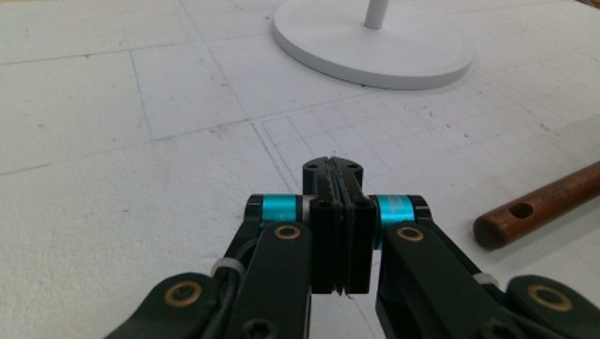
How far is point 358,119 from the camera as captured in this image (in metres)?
0.23

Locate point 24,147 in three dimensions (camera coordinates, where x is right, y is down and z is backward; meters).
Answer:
(-0.163, -0.013, -0.181)

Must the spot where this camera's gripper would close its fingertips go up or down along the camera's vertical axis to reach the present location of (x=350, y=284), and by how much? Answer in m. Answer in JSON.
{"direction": "down", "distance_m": 0.023}

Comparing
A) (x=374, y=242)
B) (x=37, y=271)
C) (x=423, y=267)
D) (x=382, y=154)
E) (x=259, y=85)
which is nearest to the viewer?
(x=423, y=267)

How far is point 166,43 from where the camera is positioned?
0.28 meters

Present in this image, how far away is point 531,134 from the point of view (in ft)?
0.77

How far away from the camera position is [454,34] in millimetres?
328

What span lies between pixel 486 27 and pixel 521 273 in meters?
0.35

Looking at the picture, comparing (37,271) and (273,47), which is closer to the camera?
(37,271)

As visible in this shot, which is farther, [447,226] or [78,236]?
[447,226]

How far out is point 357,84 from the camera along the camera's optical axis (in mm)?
261

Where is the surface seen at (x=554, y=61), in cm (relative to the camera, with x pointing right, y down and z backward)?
(27.5, -11.7, -33.0)

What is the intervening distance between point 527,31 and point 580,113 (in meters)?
0.18

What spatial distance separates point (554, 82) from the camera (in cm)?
29.6

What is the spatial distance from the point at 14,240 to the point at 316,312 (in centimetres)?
14.3

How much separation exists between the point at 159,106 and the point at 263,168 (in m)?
0.10

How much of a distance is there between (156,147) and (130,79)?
8.5 cm

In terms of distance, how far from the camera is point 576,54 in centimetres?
34.7

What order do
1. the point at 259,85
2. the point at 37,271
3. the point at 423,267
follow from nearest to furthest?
the point at 423,267
the point at 37,271
the point at 259,85

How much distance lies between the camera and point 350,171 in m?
0.10

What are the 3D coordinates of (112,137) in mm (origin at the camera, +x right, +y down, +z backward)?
(-118, -20, -192)

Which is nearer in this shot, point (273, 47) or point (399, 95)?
point (399, 95)

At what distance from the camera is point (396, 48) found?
0.29m

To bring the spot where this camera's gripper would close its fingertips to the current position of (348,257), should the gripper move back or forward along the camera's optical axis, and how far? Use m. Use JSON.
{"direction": "back", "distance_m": 0.033}

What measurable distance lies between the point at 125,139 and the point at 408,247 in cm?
18.7

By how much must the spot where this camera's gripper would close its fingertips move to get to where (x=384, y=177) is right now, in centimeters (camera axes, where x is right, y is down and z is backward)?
(4.2, -0.3, -7.6)

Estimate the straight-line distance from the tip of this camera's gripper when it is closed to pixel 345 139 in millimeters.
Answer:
104
